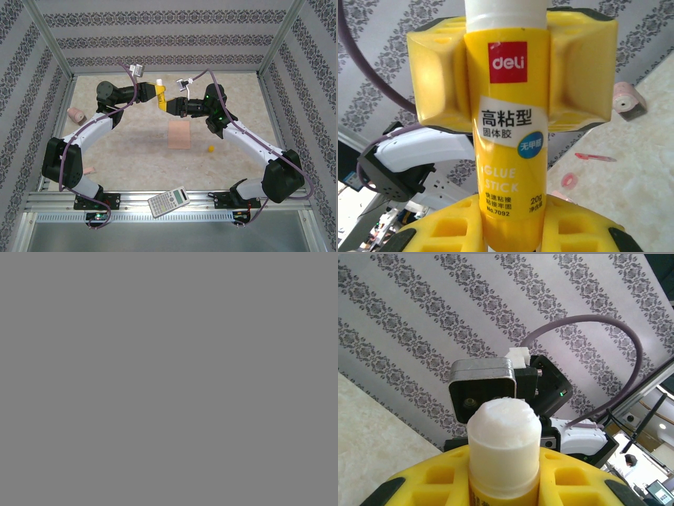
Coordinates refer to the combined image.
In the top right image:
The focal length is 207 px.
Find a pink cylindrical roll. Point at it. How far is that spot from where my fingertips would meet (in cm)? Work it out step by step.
Where the fingertips would meet: pixel (507, 206), depth ≈ 9.3 cm
Pink cylindrical roll: pixel (628, 102), depth ≈ 50.4 cm
Forward = object depth − fingertip depth = 50.4 − 9.3 = 41.1 cm
Right of the fingertips ≈ 30.1 cm
Down from the fingertips ≈ -9.8 cm
Distance = √(forward² + right² + down²) = √(41.1² + 30.1² + (-9.8)²) = 51.9 cm
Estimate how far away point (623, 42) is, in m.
0.633
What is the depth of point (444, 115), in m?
0.061
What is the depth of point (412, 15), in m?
0.578
